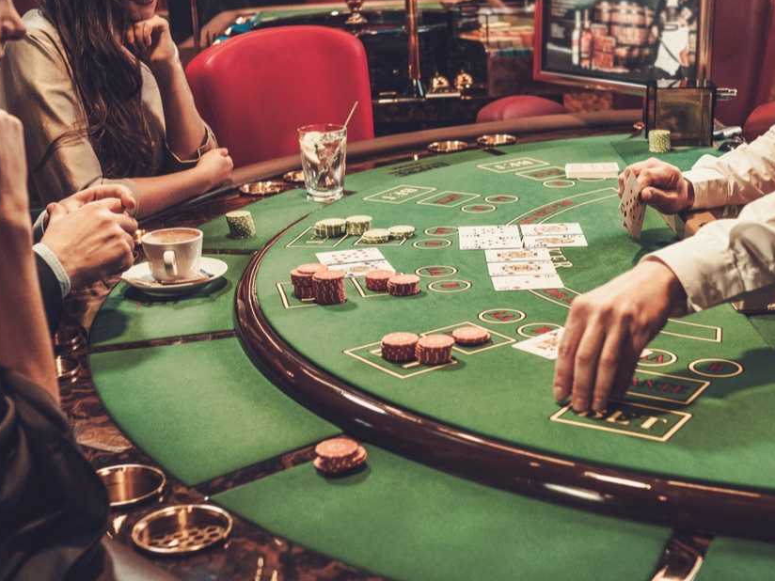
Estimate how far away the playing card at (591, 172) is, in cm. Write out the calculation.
Edge pixels: (564, 171), (619, 170)
Actual size ≈ 13.3 cm
Size in the image = √((619 − 564)² + (171 − 170)²) = 55 px
Focal length ≈ 1060 px
Distance = focal length × actual size ÷ size in the image = 1060 × 13.3 ÷ 55 = 256.3 cm
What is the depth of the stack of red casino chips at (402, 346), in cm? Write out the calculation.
Edge pixels: (380, 348), (417, 348)
Actual size ≈ 5.1 cm
Size in the image = 417 − 380 = 37 px
Distance = focal length × actual size ÷ size in the image = 1060 × 5.1 ÷ 37 = 146.1 cm
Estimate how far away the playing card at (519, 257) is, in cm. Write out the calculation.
Edge pixels: (485, 256), (563, 255)
Actual size ≈ 14.3 cm
Size in the image = √((563 − 485)² + (256 − 255)²) = 78 px
Distance = focal length × actual size ÷ size in the image = 1060 × 14.3 ÷ 78 = 194.3 cm
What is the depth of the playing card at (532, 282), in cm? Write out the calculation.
Edge pixels: (492, 284), (562, 281)
Actual size ≈ 11.9 cm
Size in the image = √((562 − 492)² + (284 − 281)²) = 70 px
Distance = focal length × actual size ÷ size in the image = 1060 × 11.9 ÷ 70 = 180.2 cm
